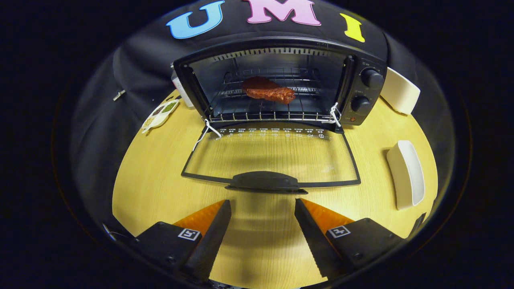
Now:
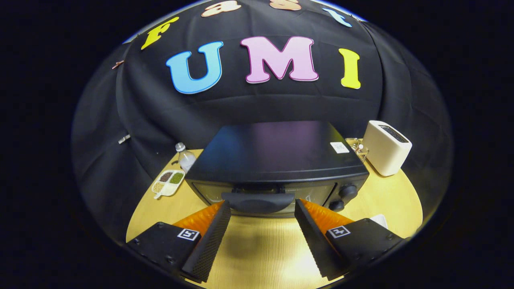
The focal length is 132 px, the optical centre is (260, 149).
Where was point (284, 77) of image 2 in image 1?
[286, 20]
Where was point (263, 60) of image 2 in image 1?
[265, 8]
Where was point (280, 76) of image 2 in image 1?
[282, 19]
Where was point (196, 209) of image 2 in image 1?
[183, 135]
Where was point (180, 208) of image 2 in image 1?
[168, 136]
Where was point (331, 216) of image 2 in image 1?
on the gripper
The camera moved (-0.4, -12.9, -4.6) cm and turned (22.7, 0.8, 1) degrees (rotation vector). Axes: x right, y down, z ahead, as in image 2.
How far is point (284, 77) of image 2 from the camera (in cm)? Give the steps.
Same point in image 1: (286, 20)
Lens distortion: too large to triangulate
Depth ≈ 56.5 cm
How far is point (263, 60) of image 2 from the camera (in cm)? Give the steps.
Same point in image 1: (265, 8)
Lens distortion: too large to triangulate
Depth ≈ 50.8 cm
